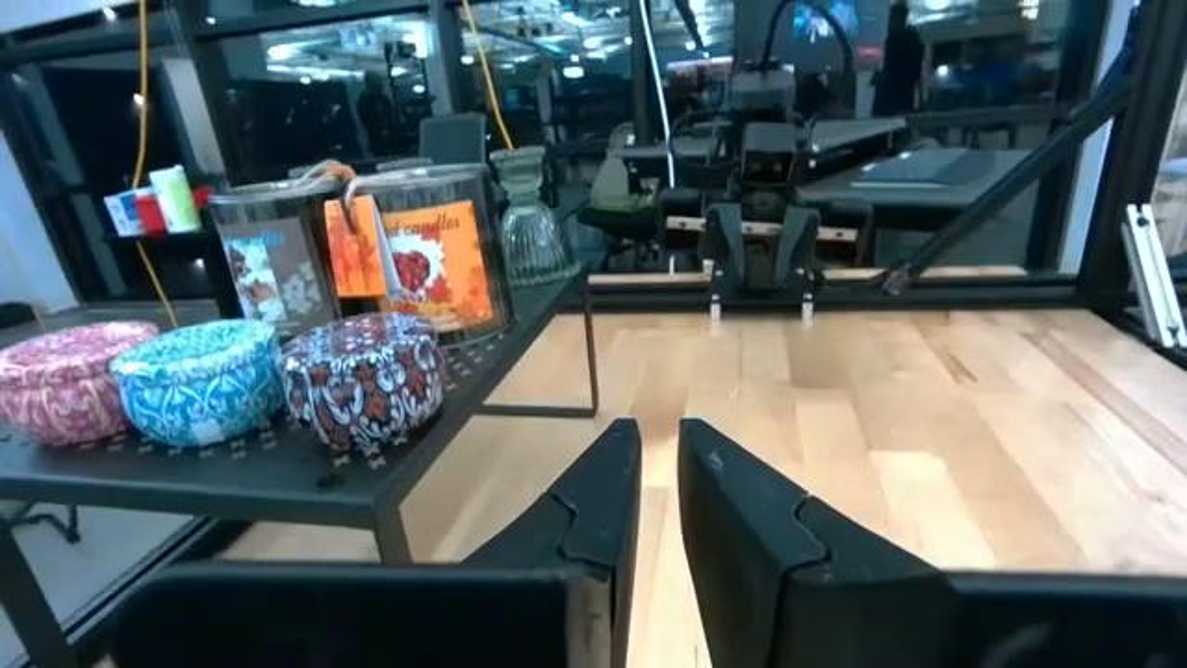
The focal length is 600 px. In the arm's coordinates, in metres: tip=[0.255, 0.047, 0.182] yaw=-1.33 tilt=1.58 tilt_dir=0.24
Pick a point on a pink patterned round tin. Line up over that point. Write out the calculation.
Pink patterned round tin: pixel (60, 392)
Spot straight below the gripper: below the image
Gap right in the image ~ -0.235 m
Gap up in the image ~ 0.126 m
Image right, in the arm's axes = (cos(yaw), sin(yaw)) = (cos(-1.33), sin(-1.33)) = (0.238, -0.971)
Image up, in the arm's axes = (-sin(yaw), cos(yaw)) = (0.971, 0.238)
Move = gap right * image right + gap up * image up = -0.235 * (0.238, -0.971) + 0.126 * (0.971, 0.238) = (0.066, 0.258) m
Target = tip + move = (0.255, 0.047) + (0.066, 0.258) = (0.321, 0.305) m
Distance to move = sqrt(0.066**2 + 0.258**2) = 0.266 m
Already lined up (within 0.02 m)? 0.266 >= 0.02, so no
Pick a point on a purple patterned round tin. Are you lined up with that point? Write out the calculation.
Purple patterned round tin: pixel (364, 362)
Spot straight below the gripper: below the image
Gap right in the image ~ -0.097 m
Gap up in the image ~ 0.106 m
Image right, in the arm's axes = (cos(yaw), sin(yaw)) = (cos(-1.33), sin(-1.33)) = (0.238, -0.971)
Image up, in the arm's axes = (-sin(yaw), cos(yaw)) = (0.971, 0.238)
Move = gap right * image right + gap up * image up = -0.097 * (0.238, -0.971) + 0.106 * (0.971, 0.238) = (0.080, 0.119) m
Target = tip + move = (0.255, 0.047) + (0.080, 0.119) = (0.335, 0.166) m
Distance to move = sqrt(0.080**2 + 0.119**2) = 0.143 m
Lined up (within 0.02 m)? 0.143 >= 0.02, so no
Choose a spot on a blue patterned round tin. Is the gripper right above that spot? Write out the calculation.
Blue patterned round tin: pixel (199, 377)
Spot straight below the gripper: below the image
Gap right in the image ~ -0.171 m
Gap up in the image ~ 0.119 m
Image right, in the arm's axes = (cos(yaw), sin(yaw)) = (cos(-1.33), sin(-1.33)) = (0.238, -0.971)
Image up, in the arm's axes = (-sin(yaw), cos(yaw)) = (0.971, 0.238)
Move = gap right * image right + gap up * image up = -0.171 * (0.238, -0.971) + 0.119 * (0.971, 0.238) = (0.075, 0.194) m
Target = tip + move = (0.255, 0.047) + (0.075, 0.194) = (0.330, 0.241) m
Distance to move = sqrt(0.075**2 + 0.194**2) = 0.208 m
Lined up (within 0.02 m)? 0.208 >= 0.02, so no
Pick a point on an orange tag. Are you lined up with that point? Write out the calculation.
Orange tag: pixel (357, 260)
Spot straight below the gripper: below the image
Gap right in the image ~ -0.136 m
Gap up in the image ~ 0.208 m
Image right, in the arm's axes = (cos(yaw), sin(yaw)) = (cos(-1.33), sin(-1.33)) = (0.238, -0.971)
Image up, in the arm's axes = (-sin(yaw), cos(yaw)) = (0.971, 0.238)
Move = gap right * image right + gap up * image up = -0.136 * (0.238, -0.971) + 0.208 * (0.971, 0.238) = (0.170, 0.182) m
Target = tip + move = (0.255, 0.047) + (0.170, 0.182) = (0.425, 0.229) m
Distance to move = sqrt(0.170**2 + 0.182**2) = 0.249 m
Lined up (within 0.02 m)? 0.249 >= 0.02, so no
